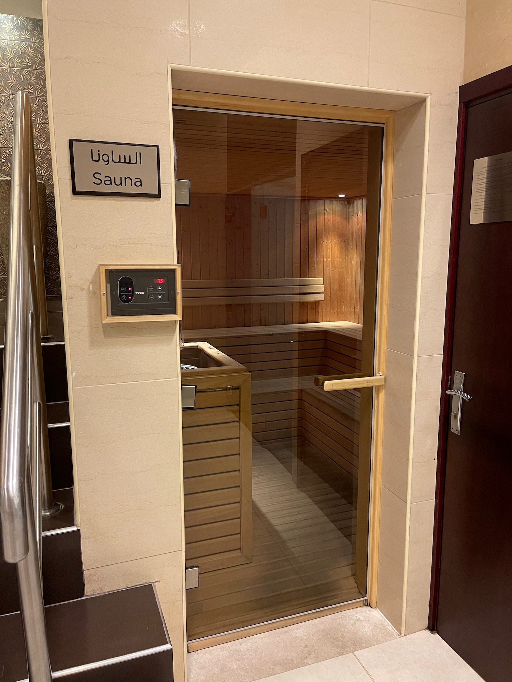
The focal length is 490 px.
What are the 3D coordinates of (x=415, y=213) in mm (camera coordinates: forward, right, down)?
(1808, 586, -469)

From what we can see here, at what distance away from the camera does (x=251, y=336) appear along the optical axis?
1.88 m

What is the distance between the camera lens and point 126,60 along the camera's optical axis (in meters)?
1.40

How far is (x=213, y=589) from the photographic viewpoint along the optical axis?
1990 mm

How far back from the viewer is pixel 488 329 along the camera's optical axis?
1.70 metres

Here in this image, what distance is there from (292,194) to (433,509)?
1.37m

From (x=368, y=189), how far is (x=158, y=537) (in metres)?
1.52

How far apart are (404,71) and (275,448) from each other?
144cm

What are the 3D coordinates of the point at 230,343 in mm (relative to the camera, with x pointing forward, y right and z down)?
(1854, -94, 11)

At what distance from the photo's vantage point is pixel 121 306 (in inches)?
57.6

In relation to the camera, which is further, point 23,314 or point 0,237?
point 0,237

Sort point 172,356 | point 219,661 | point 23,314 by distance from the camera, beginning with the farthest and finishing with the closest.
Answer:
point 219,661 > point 172,356 > point 23,314

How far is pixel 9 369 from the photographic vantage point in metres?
0.96

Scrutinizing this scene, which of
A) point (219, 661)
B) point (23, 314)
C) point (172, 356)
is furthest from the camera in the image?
point (219, 661)

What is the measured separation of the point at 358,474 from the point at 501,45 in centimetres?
167

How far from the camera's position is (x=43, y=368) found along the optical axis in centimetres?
176

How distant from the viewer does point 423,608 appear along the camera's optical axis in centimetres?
205

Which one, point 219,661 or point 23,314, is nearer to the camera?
point 23,314

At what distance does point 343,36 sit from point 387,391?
4.26 feet

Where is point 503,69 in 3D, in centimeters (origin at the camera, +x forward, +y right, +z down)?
(156, 78, -86)

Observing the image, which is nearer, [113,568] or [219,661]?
[113,568]

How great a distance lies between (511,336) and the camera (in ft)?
5.30

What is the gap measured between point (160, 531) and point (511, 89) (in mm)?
1826
